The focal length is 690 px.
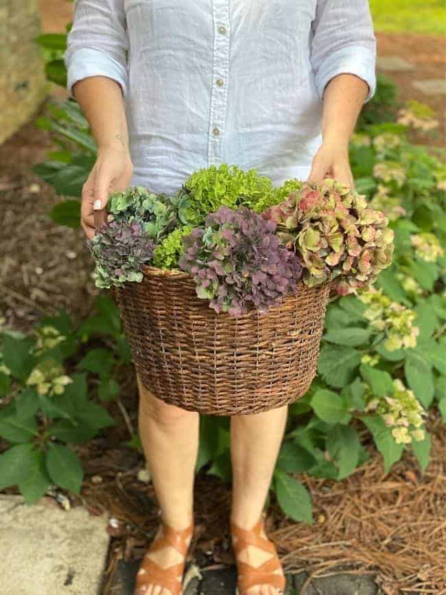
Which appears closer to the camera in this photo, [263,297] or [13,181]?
[263,297]

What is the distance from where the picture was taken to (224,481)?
2.15 meters

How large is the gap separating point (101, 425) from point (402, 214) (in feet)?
4.27

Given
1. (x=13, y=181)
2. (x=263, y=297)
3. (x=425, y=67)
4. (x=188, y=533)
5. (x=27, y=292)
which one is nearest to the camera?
(x=263, y=297)

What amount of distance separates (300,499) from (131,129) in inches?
43.8

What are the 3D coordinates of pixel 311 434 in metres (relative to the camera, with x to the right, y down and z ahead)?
(0.27, 0.42, 2.14)

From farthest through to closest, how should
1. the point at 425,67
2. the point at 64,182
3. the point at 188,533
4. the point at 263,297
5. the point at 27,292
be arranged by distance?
the point at 425,67 → the point at 27,292 → the point at 64,182 → the point at 188,533 → the point at 263,297

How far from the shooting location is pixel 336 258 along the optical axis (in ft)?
3.91

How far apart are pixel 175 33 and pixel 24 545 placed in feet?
4.49

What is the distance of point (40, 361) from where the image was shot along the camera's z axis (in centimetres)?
228

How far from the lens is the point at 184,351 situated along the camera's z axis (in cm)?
134

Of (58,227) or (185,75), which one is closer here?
(185,75)

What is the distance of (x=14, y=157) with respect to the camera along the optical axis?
468 centimetres

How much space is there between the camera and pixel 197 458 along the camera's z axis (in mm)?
2020

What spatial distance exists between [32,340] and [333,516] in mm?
1219

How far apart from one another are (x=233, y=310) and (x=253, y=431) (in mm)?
560

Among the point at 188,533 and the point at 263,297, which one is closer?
the point at 263,297

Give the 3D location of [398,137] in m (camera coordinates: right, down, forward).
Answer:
(0.75, -0.68, 2.96)

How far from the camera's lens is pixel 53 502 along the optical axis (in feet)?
6.72

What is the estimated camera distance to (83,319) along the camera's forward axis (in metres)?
3.01

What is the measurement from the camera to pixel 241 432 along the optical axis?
66.9 inches

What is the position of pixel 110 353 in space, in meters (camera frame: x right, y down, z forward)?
(-0.43, 0.21, 2.63)

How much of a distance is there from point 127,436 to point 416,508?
964mm
